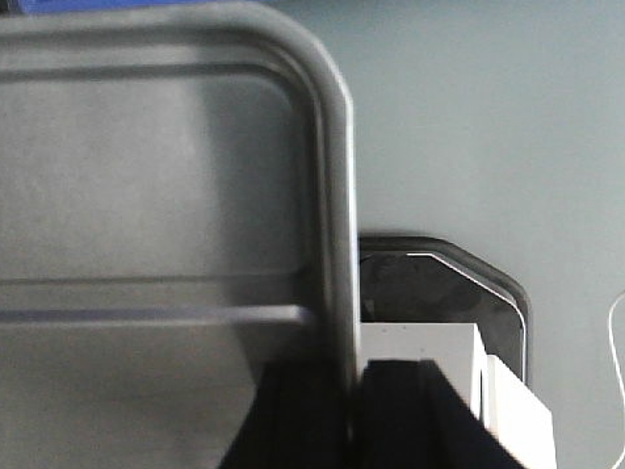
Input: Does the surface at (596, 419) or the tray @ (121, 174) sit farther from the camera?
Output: surface at (596, 419)
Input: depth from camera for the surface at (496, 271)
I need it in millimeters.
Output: 1082
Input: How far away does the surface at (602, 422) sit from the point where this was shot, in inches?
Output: 41.7
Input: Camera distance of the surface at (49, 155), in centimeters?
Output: 11.6
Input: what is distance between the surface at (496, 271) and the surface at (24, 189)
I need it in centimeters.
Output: 103.3
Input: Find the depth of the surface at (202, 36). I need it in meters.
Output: 0.110
